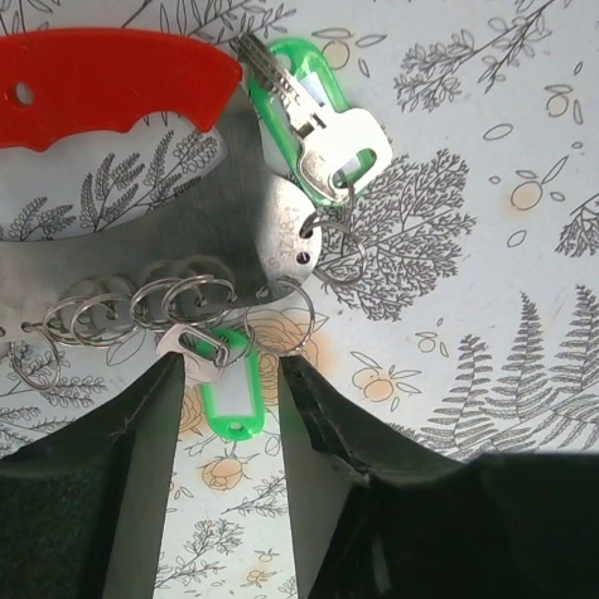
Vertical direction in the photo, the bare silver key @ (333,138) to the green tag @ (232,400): down.
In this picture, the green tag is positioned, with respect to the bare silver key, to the left.
